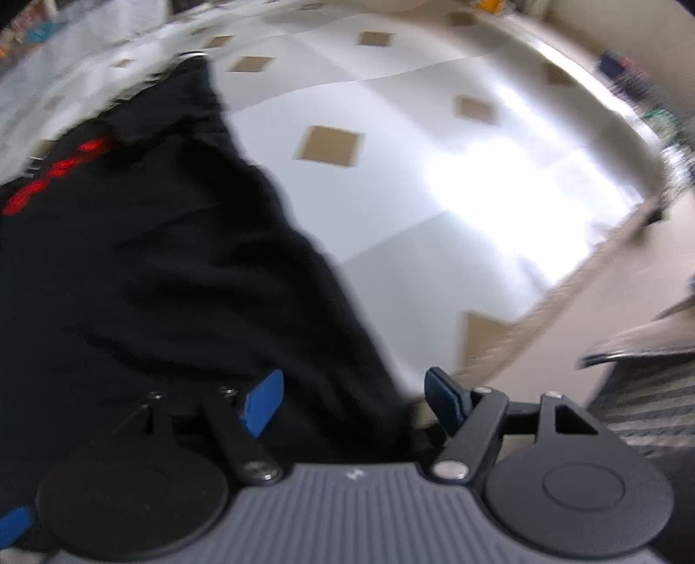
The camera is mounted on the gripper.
The camera is separated from pixel 119,398 by 146 mm.
The nearer to the camera, of pixel 234,164 and pixel 539,158, is pixel 234,164.
As far as I can tell, pixel 590,297 is 193 mm from the camera.
In camera coordinates, pixel 399,62 has a depth of 298 mm.
From where the picture was taken, pixel 342,367 is about 162 mm away.
Pixel 189,160 lies at roughly 209 mm from the camera.
distance from pixel 189,160 to pixel 342,367 is roughly 193 mm
